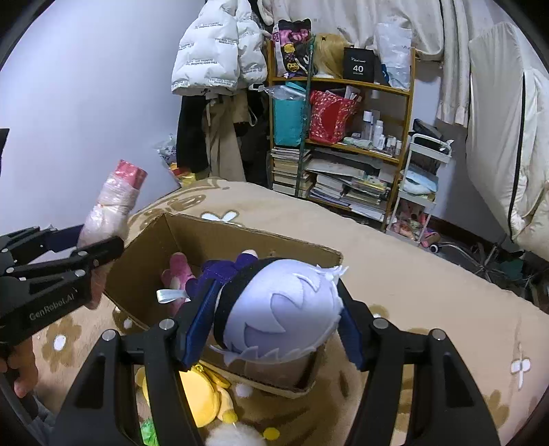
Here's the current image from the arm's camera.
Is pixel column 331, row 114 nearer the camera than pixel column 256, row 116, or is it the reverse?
pixel column 331, row 114
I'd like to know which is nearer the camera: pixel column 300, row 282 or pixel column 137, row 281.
pixel column 300, row 282
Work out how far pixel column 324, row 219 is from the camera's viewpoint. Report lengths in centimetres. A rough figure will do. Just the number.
45
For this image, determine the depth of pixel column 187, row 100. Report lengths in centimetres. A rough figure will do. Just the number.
89
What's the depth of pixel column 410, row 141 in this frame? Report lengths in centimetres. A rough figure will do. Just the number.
69
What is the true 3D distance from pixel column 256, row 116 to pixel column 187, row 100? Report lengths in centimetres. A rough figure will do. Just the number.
40
